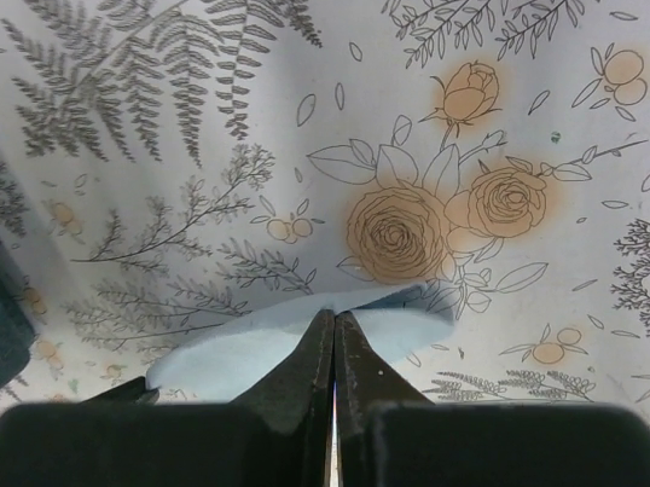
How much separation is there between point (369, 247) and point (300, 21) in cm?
8.4

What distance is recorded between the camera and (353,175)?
17.6cm

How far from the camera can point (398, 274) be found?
0.619ft

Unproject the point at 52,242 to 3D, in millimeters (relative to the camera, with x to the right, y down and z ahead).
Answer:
(-131, -1, 231)

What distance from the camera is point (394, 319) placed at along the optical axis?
0.20 metres

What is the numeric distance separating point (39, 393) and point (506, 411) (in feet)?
1.08

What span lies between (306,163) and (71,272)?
13.9 cm

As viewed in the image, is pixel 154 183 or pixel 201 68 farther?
pixel 154 183

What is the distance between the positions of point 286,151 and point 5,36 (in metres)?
0.12

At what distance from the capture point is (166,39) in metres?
0.17

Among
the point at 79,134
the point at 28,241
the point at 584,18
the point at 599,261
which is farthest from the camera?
the point at 28,241

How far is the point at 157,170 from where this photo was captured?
0.20 meters

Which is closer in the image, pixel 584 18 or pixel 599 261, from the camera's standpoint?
pixel 584 18

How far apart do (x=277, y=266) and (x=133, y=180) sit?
7.1 cm

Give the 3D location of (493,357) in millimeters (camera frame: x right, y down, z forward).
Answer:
(70, 47, 194)

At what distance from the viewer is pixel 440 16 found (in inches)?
5.78

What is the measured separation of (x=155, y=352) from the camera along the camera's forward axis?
24.5 centimetres

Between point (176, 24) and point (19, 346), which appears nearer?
point (176, 24)

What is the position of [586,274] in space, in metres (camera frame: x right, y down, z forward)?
(0.095, 0.011, 0.168)

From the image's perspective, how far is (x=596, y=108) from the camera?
0.15 m

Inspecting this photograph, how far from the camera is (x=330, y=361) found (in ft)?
0.33

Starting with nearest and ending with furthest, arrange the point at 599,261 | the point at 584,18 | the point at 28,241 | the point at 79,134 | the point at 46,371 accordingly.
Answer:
the point at 584,18
the point at 599,261
the point at 79,134
the point at 28,241
the point at 46,371
